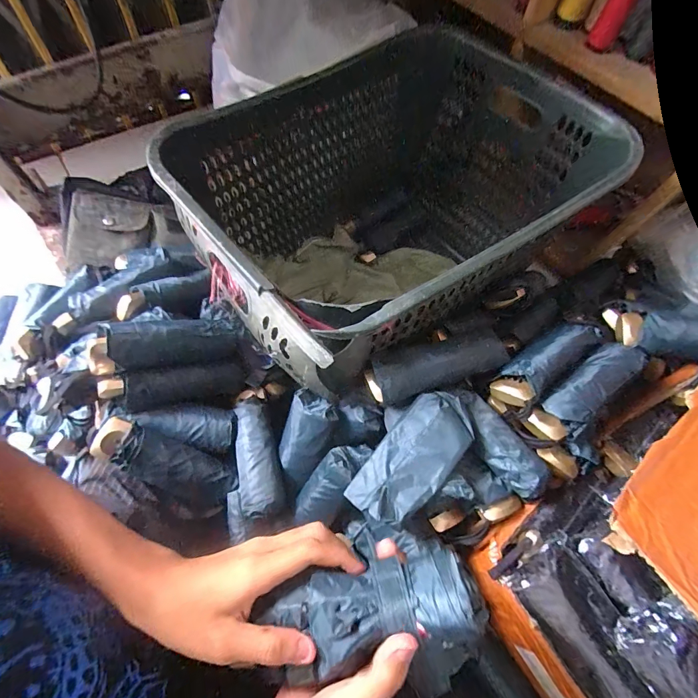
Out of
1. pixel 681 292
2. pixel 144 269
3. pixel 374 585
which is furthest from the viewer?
pixel 681 292

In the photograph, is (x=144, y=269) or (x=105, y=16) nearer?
(x=144, y=269)

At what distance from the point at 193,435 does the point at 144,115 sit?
76.1 centimetres

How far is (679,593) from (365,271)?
2.166 feet

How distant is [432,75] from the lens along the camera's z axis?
62.7 cm

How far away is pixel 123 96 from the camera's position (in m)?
0.769

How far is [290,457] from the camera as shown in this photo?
1.600 ft

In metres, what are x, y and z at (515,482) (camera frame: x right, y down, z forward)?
(0.176, 0.141, 0.398)

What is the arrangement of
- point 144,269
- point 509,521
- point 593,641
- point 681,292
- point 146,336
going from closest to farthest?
point 593,641 → point 509,521 → point 146,336 → point 144,269 → point 681,292

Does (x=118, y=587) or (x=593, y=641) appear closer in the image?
(x=118, y=587)

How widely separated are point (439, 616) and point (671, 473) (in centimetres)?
24.3

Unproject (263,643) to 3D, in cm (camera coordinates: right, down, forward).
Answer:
(-5.4, 18.5, 23.6)

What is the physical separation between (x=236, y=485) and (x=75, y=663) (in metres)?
0.289

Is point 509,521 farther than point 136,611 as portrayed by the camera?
Yes

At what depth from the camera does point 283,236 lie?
2.308ft

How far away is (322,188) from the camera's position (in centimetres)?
70.6

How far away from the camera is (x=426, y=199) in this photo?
2.558 ft

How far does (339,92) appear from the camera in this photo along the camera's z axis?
59.7 centimetres

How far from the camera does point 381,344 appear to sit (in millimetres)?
429

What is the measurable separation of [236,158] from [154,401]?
367mm

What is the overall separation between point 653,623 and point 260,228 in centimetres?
70.3

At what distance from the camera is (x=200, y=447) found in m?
0.495

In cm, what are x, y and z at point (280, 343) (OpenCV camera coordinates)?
(-6.9, -0.6, 38.2)
